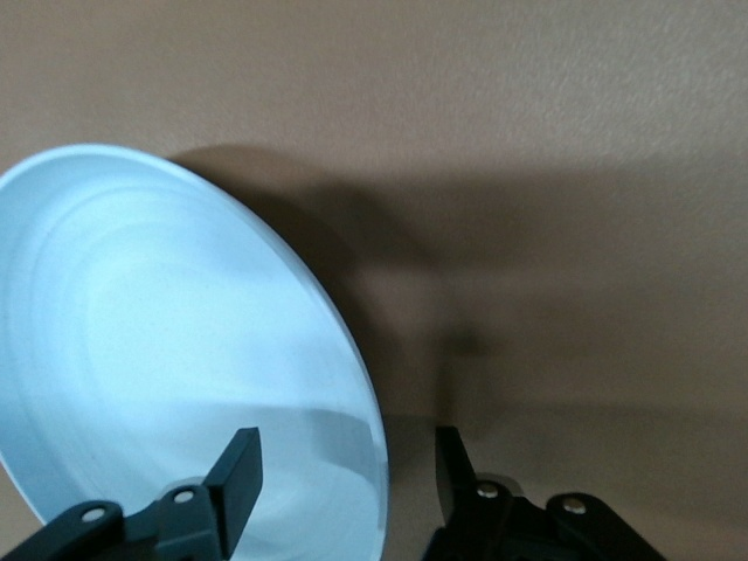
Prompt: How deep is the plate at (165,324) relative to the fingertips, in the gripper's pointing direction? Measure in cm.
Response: 2.7

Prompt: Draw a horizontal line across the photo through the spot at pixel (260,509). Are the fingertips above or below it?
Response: Above

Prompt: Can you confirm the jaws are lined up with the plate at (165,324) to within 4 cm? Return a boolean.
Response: False

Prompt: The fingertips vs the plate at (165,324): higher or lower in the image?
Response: Lower

